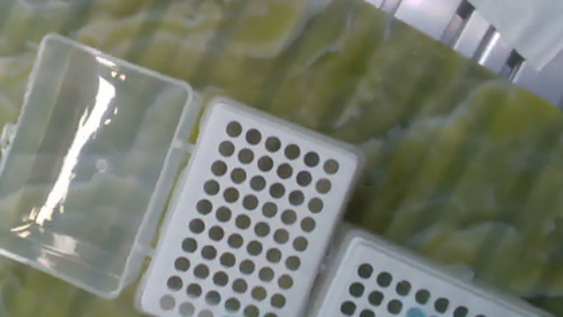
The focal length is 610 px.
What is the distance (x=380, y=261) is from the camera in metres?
0.300

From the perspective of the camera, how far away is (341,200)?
29.8cm

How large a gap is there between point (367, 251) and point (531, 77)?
0.492ft

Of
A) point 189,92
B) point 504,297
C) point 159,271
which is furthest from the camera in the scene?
point 189,92

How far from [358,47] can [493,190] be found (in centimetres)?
11.3

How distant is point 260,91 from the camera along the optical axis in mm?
348

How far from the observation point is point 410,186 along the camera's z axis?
35.7cm

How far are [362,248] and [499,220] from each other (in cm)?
10.6

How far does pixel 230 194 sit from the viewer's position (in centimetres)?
29.7

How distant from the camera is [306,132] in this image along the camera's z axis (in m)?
0.300

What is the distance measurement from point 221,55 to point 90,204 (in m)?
0.112

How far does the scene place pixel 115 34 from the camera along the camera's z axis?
34.0 cm

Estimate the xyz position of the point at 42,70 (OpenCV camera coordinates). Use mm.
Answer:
(-135, -49, 337)

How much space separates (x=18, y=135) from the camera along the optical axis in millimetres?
337

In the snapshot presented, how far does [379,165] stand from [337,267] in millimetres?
81

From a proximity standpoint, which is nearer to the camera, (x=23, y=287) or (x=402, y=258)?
(x=402, y=258)

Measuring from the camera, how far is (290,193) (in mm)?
299

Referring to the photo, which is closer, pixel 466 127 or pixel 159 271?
pixel 159 271

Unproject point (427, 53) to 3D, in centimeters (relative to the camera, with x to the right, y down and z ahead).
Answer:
(8.3, -6.0, 35.5)

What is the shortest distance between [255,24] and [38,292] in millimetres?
198

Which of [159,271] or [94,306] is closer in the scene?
[159,271]

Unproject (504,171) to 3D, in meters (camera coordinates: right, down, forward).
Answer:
(0.128, 0.008, 0.361)

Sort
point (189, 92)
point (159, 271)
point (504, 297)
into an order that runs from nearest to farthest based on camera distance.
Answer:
point (159, 271) → point (504, 297) → point (189, 92)
